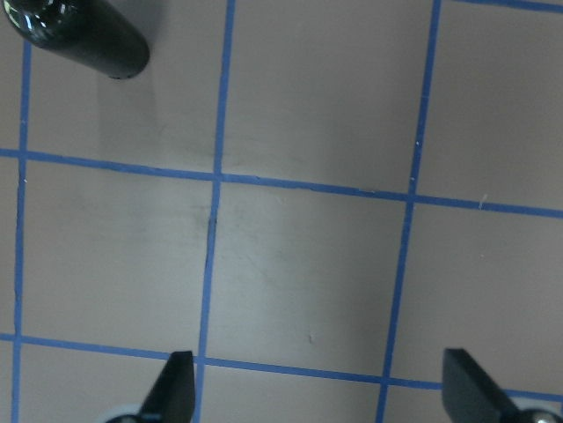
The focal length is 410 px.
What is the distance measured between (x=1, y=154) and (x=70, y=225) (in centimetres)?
12.0

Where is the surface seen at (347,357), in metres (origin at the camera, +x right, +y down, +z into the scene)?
(0.081, 0.189, 0.526)

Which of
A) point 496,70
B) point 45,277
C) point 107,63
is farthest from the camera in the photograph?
point 45,277

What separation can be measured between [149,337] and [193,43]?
0.371 metres

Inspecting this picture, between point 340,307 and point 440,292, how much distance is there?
4.99 inches

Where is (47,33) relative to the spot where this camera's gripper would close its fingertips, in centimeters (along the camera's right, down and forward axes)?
(-20.2, -20.1, 16.4)

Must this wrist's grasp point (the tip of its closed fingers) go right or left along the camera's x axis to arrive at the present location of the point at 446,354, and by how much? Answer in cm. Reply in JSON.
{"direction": "right", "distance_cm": 4.5}

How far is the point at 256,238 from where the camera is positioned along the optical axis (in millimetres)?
509

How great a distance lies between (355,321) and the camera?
20.48 inches

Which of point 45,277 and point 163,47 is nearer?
point 163,47

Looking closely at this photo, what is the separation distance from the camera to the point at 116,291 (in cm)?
51.9

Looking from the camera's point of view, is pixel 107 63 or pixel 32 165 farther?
pixel 32 165

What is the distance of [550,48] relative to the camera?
0.479m

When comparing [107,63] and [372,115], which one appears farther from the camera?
[372,115]

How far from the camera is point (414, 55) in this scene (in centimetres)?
48.2

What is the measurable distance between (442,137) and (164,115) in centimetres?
33.8

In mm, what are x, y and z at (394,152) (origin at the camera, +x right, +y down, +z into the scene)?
(133, -71, 495)

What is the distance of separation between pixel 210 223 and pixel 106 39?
0.755 feet

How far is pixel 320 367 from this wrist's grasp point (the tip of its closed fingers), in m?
0.396

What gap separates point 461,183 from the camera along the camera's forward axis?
499mm

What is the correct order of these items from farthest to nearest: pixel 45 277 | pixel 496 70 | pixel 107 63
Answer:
1. pixel 45 277
2. pixel 496 70
3. pixel 107 63

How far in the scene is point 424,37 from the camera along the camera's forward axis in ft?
1.575

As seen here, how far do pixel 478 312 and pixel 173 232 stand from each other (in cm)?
39.9

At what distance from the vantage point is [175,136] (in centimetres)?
49.7

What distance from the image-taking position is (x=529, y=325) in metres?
0.518

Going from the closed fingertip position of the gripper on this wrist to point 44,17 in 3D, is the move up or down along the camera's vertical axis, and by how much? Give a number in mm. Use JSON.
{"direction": "up", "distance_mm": 209}

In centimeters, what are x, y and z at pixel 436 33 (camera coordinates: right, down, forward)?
(17.9, -20.8, 47.9)
